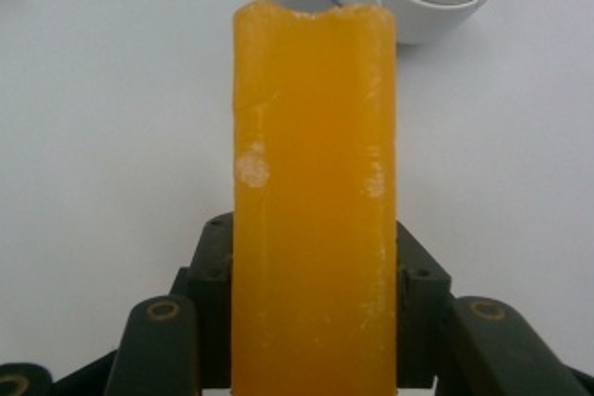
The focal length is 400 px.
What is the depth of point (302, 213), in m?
0.075
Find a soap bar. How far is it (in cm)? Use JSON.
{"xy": [313, 291], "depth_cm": 7.5}
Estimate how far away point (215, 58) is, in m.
0.234
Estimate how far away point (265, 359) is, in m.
0.075
